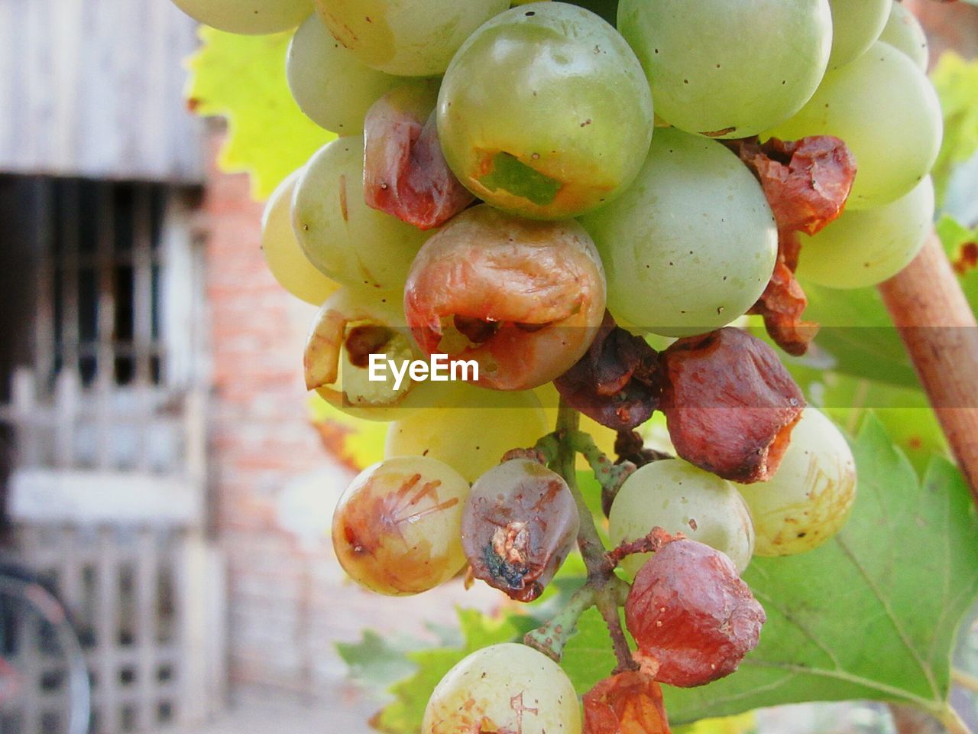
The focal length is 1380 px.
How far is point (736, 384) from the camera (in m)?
0.127
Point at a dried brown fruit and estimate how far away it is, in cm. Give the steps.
Pixel: (729, 404)
Edges: (695, 336), (765, 478)
Span in pixels = sqrt((765 - 695)^2 + (478 - 336)^2) = 158 px
Real span ≈ 1.5 cm
Depth = focal length * real span / span in pixels = 1380 * 1.5 / 158 = 13.1 cm
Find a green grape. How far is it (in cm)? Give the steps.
Pixel: (687, 238)
Edges: (661, 334), (712, 140)
Span in pixels = sqrt((712 - 661)^2 + (334 - 140)^2) = 201 px
Real span ≈ 1.8 cm
Depth = focal length * real span / span in pixels = 1380 * 1.8 / 201 = 12.4 cm
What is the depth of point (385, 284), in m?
0.138
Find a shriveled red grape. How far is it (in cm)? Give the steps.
Pixel: (507, 297)
Edges: (408, 283), (603, 308)
Span in pixels = sqrt((603 - 408)^2 + (308 - 283)^2) = 197 px
Real span ≈ 1.7 cm
Depth = focal length * real span / span in pixels = 1380 * 1.7 / 197 = 11.9 cm
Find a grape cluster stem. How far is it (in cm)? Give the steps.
Pixel: (594, 561)
Edges: (562, 402), (615, 673)
Span in pixels = sqrt((615 - 562)^2 + (673 - 402)^2) = 276 px
Real span ≈ 2.5 cm
Depth = focal length * real span / span in pixels = 1380 * 2.5 / 276 = 12.5 cm
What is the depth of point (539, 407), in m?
0.148
